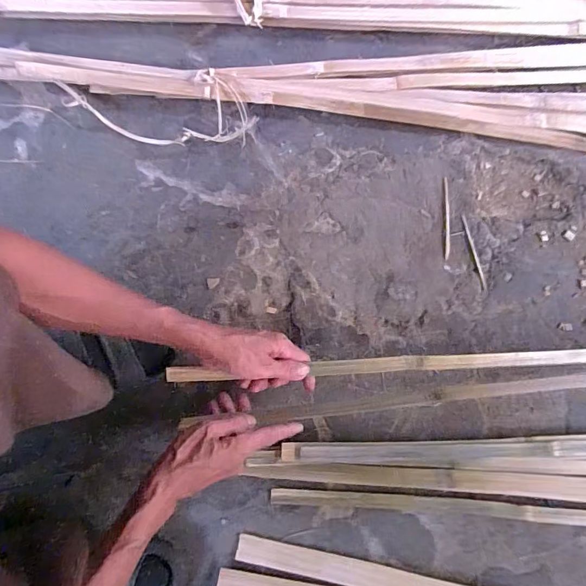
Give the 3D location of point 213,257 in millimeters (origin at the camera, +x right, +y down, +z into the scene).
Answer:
(-112, -50, 590)

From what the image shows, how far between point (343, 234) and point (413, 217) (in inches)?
4.19

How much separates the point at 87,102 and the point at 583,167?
2.439 feet

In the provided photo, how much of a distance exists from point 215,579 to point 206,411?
196 mm

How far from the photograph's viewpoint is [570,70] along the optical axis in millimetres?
639

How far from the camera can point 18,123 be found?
0.635 meters

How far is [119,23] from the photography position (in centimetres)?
66.4

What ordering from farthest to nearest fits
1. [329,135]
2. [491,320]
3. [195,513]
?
1. [329,135]
2. [491,320]
3. [195,513]

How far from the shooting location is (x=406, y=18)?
656mm

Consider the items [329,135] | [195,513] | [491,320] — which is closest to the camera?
[195,513]

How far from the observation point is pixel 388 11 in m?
0.657

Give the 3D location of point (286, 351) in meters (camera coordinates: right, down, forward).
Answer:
(-0.008, 0.070, 0.497)

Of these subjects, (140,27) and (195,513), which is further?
(140,27)

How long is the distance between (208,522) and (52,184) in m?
0.520

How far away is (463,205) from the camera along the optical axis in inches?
24.23

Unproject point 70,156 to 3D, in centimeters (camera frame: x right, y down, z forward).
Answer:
(-33.2, -20.4, 62.8)

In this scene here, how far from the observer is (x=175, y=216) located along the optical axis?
0.606m

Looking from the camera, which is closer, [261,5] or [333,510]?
[333,510]

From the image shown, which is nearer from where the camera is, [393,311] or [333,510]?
[333,510]

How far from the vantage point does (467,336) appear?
56.9 centimetres

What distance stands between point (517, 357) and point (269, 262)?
1.132 ft

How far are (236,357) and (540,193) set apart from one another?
0.515 meters

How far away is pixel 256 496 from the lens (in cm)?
52.2
